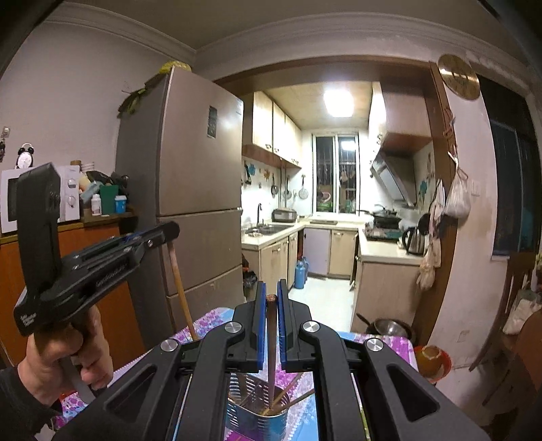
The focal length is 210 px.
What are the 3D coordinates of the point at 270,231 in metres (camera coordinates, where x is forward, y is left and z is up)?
(2.320, -0.010, -0.007)

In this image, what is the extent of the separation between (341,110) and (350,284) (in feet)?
7.74

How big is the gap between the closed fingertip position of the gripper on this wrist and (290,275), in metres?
2.44

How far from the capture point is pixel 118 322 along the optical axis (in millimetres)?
766

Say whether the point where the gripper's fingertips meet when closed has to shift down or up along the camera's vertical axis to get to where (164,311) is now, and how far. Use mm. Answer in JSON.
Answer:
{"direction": "down", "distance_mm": 353}

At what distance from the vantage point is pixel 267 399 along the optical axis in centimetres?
30.4

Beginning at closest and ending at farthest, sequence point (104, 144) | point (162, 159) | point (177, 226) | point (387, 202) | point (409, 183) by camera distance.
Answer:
point (177, 226), point (162, 159), point (104, 144), point (409, 183), point (387, 202)

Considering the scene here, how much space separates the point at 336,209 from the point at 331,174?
58.7 centimetres

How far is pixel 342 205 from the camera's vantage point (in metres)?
3.29

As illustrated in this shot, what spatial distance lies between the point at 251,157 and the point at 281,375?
2.39 metres

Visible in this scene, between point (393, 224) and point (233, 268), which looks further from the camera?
point (393, 224)

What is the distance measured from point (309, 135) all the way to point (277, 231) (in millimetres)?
1887

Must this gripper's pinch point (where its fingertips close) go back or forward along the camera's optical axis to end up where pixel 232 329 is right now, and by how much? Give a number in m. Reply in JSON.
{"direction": "back", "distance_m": 0.051}

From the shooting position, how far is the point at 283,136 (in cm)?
243.2

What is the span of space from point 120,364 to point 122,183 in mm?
961

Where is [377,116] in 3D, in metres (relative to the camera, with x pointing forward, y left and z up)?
(1.487, -0.969, 1.025)

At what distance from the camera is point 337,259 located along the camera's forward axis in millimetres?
2859

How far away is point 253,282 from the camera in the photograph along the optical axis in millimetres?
1712

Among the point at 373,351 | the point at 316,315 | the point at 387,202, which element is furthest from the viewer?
the point at 387,202

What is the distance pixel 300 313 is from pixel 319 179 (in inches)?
136.82

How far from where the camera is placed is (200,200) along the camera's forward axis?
0.94m

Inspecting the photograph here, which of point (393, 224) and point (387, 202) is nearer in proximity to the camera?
point (393, 224)

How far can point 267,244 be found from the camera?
6.056 feet

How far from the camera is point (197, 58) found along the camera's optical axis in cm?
135.5

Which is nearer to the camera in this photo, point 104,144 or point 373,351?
point 373,351

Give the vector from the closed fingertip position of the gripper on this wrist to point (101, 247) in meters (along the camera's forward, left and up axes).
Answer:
(0.027, 0.167, 0.021)

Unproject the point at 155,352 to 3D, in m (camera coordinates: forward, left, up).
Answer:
(0.060, 0.043, -0.045)
